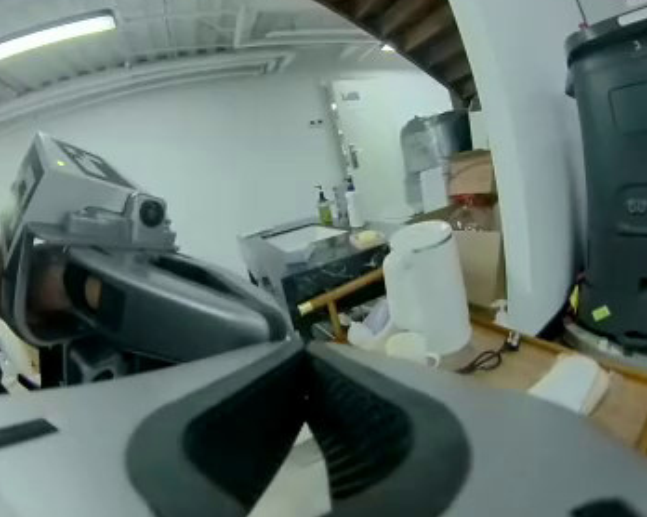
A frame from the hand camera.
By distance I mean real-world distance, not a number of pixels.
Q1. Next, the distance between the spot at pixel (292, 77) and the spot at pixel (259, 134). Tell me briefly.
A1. I get 2.9 ft.

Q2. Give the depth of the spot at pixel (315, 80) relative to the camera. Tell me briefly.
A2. It's 10.2 ft away.

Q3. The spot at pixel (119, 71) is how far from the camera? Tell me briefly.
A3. That's 6.6 ft.

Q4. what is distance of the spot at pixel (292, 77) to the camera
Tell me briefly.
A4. Roughly 9.8 ft.

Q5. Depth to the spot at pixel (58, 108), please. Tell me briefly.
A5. Maybe 6.7 ft.

